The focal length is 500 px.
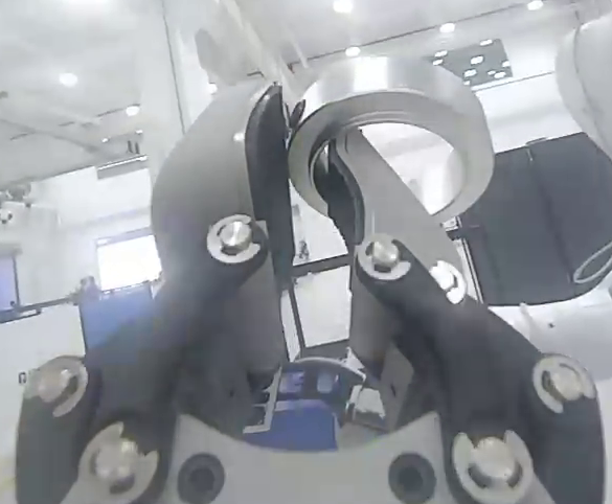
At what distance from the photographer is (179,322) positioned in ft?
0.283

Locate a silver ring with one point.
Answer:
(402, 114)

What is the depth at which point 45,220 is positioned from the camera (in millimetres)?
6682

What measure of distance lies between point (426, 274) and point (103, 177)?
292.31 inches

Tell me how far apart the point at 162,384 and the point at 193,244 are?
0.027 metres

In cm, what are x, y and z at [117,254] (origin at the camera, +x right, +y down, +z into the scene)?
(-246.8, 3.3, 676.5)

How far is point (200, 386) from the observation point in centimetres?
8.6

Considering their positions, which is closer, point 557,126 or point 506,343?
point 506,343

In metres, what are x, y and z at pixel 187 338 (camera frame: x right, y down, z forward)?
(-0.019, 0.013, 0.085)

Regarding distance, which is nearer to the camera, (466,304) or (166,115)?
(466,304)

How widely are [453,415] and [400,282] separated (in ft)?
0.074

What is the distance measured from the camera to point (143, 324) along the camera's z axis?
86 millimetres

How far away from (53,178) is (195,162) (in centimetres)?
744.3

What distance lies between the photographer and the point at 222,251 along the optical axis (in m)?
0.094

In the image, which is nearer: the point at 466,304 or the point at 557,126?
the point at 466,304

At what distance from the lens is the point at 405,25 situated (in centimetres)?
715.3

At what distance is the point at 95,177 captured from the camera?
22.527ft

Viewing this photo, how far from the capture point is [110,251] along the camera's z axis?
266.54 inches
